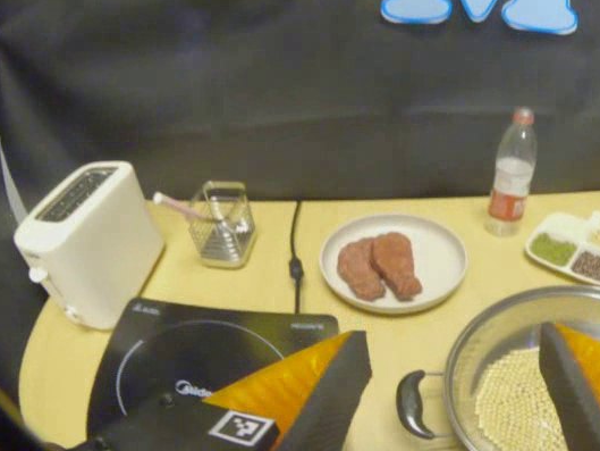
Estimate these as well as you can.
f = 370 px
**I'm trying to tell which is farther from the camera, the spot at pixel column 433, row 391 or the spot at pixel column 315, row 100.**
That's the spot at pixel column 315, row 100.

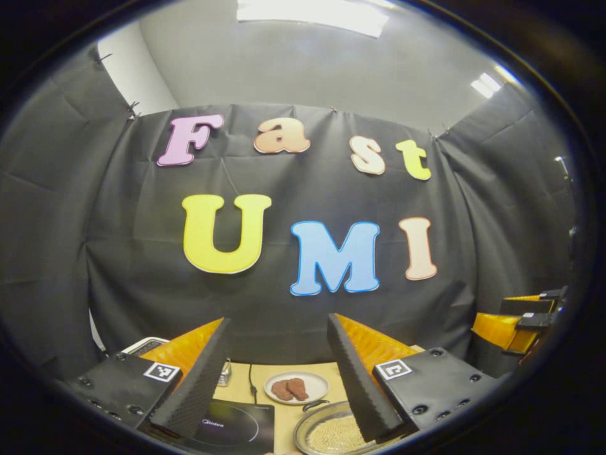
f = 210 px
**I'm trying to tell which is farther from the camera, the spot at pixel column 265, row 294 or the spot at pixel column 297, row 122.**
That's the spot at pixel column 297, row 122.

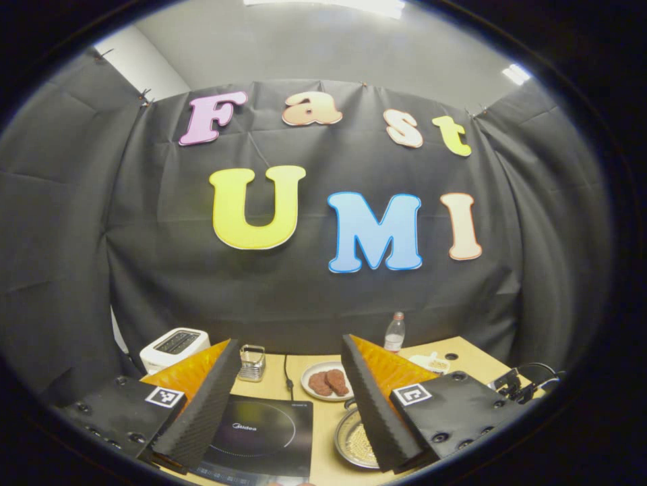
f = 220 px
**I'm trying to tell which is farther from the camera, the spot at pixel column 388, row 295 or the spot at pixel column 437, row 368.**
That's the spot at pixel column 388, row 295.

